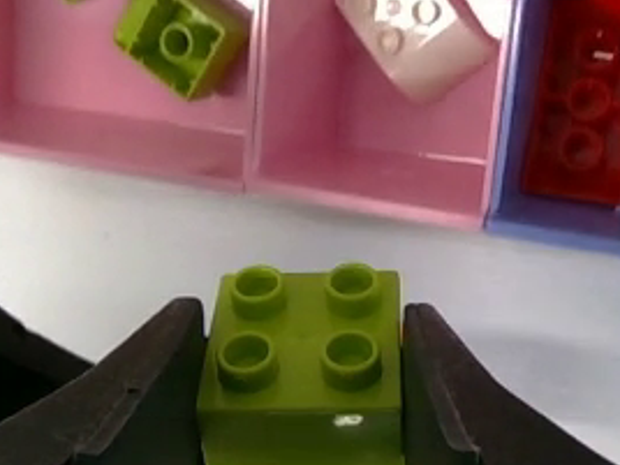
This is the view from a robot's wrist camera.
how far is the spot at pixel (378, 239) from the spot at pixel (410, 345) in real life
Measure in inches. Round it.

Best guess: 9 inches.

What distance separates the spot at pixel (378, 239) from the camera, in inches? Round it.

Around 14 inches.

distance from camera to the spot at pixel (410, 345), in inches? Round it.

Maybe 5 inches.

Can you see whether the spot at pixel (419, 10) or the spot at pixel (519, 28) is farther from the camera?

That would be the spot at pixel (419, 10).

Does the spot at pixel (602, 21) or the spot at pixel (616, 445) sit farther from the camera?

The spot at pixel (616, 445) is further.

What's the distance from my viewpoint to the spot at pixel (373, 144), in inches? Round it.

13 inches, roughly.

